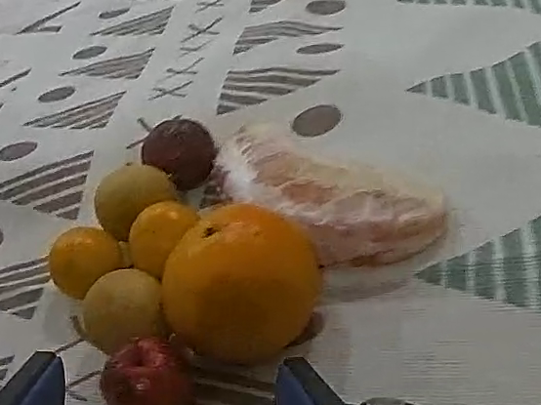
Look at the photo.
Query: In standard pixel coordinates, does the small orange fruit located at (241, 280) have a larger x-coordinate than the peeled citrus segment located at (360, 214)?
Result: no
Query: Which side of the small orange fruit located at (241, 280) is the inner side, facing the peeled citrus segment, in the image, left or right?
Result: right
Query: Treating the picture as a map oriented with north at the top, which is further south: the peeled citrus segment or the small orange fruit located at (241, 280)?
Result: the small orange fruit
